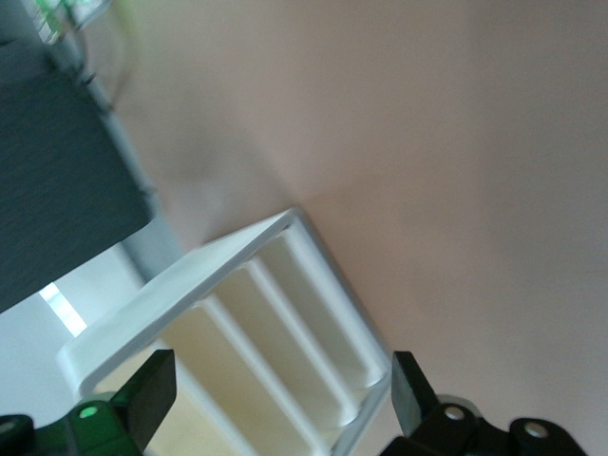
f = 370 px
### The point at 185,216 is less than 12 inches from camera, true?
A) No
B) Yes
A)

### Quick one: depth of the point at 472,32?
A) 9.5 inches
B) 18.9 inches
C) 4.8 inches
A)

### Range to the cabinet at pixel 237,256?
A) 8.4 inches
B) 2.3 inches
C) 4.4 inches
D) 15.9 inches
D)

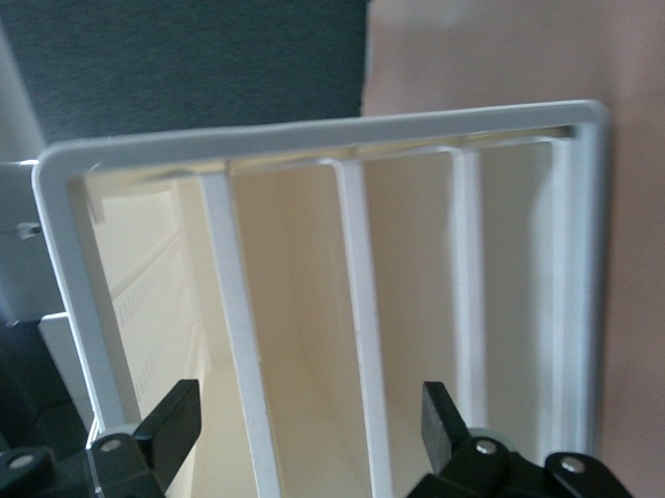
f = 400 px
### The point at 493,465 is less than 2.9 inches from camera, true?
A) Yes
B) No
B)

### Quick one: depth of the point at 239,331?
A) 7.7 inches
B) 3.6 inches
A)

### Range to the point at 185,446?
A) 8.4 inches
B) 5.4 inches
B)

